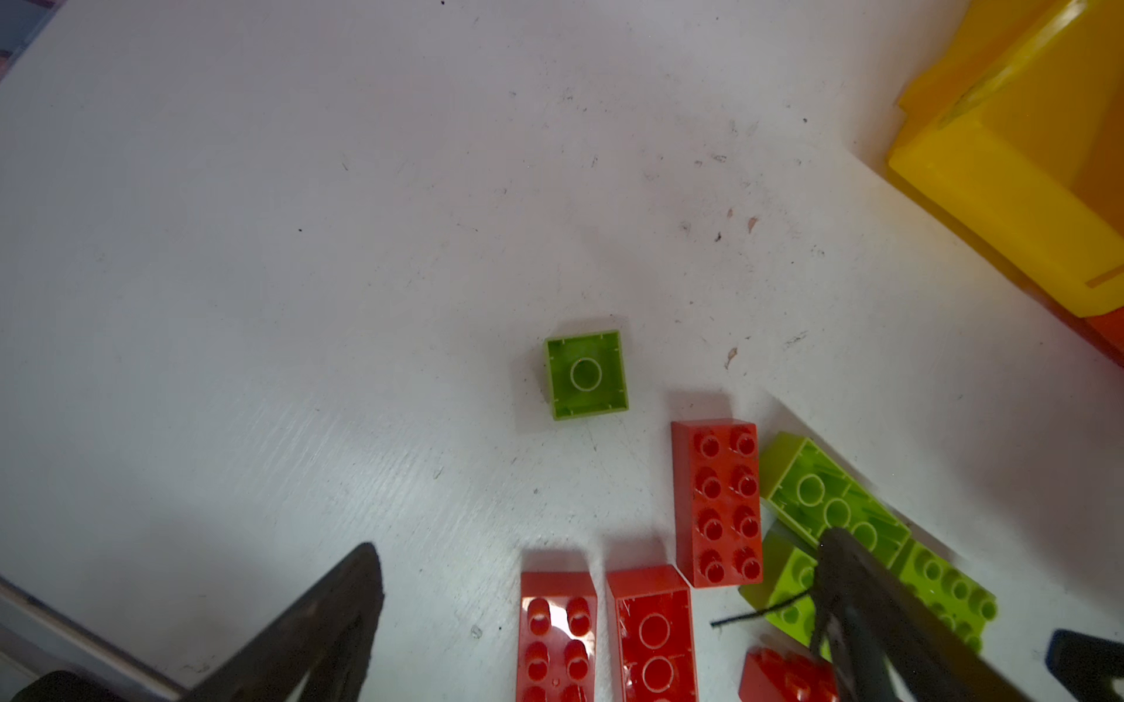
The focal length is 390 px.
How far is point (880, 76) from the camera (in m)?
0.213
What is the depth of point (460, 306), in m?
0.180
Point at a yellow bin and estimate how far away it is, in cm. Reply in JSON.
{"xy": [1008, 147], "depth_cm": 16.6}
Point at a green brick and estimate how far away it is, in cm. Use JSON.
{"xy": [583, 359], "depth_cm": 16.3}
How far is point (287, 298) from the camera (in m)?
0.171
